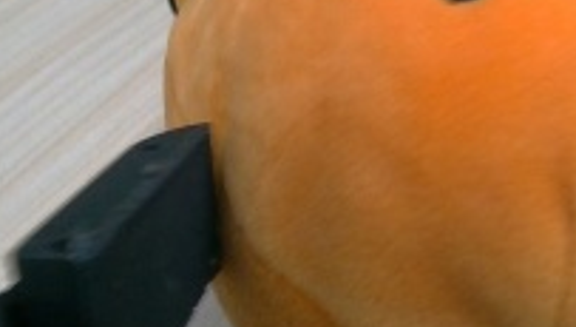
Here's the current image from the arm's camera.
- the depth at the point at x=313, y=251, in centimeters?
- 7.5 cm
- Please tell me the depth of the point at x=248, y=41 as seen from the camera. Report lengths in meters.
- 0.084 m
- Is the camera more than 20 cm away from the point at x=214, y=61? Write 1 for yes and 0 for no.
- 0
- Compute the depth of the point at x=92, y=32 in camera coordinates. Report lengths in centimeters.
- 22.7 cm
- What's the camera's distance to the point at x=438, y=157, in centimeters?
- 6.6 cm
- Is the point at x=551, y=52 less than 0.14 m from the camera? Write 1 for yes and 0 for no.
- 1
